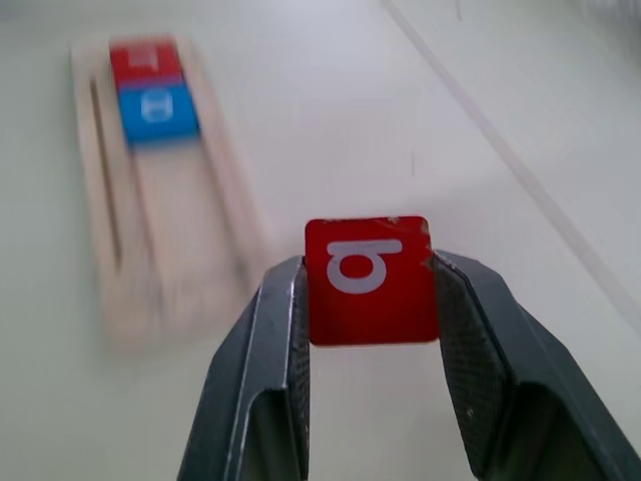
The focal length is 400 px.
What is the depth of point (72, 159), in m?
0.167
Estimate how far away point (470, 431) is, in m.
0.071
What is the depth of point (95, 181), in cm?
15.9
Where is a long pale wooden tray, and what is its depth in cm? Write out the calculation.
Position in the image: (178, 246)
Opposite edges: (88, 197), (240, 174)
Span in pixels = sqrt((240 - 88)^2 + (197 - 174)^2) = 154 px
Real span: about 6.1 cm
Distance = focal length * real span / span in pixels = 400 * 6.1 / 154 = 15.8 cm
